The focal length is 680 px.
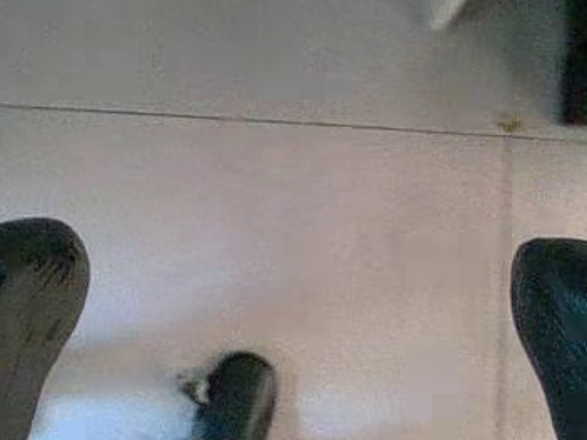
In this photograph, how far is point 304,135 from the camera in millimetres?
653

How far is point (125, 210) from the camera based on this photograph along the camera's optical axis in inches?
25.52

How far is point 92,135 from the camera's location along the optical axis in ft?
2.14

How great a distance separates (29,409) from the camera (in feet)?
0.28

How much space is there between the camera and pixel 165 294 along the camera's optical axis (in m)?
0.65

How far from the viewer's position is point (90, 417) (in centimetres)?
63.8

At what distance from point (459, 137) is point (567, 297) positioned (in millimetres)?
587

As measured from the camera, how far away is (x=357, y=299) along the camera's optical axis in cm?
64.9

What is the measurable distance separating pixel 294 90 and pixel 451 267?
225 mm

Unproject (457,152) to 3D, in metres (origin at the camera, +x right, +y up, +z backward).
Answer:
(0.155, 0.065, -0.654)

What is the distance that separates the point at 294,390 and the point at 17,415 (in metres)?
0.58

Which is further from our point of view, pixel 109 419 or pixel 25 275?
pixel 109 419

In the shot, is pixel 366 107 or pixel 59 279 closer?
pixel 59 279

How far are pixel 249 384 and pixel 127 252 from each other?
0.17 meters

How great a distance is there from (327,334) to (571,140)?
29.5 centimetres

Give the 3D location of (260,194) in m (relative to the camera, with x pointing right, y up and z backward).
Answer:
(-0.032, 0.025, -0.650)

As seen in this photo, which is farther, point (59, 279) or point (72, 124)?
point (72, 124)

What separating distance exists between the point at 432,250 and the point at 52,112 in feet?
1.29

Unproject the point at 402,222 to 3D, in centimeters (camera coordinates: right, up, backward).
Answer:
(10.3, -0.2, -65.1)

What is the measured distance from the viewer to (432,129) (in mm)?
655

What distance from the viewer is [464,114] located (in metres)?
0.66
